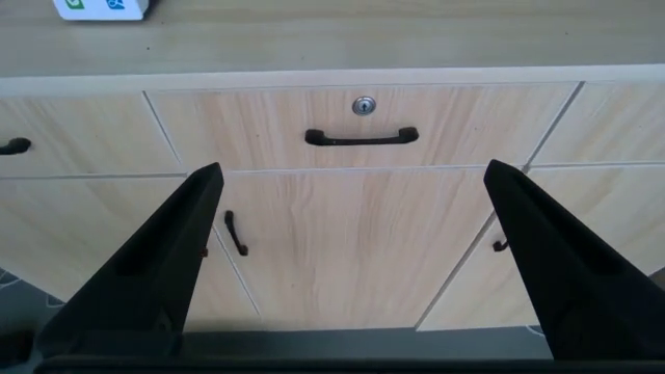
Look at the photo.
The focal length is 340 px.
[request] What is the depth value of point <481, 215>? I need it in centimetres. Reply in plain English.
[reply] Relative to the camera, point <481, 215> sits at a depth of 56.5 centimetres.
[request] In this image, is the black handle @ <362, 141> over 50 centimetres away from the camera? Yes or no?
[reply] No.
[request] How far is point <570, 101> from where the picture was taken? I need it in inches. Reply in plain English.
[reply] Point <570, 101> lies at roughly 14.0 inches from the camera.
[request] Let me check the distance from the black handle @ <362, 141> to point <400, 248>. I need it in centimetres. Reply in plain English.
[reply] In the real scene, the black handle @ <362, 141> and point <400, 248> are separated by 33.8 centimetres, point to point.
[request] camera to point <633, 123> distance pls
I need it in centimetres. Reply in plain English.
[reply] The range from the camera to point <633, 123> is 39.3 centimetres.
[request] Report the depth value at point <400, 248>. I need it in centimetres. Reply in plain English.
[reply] The range from the camera to point <400, 248> is 65.3 centimetres.
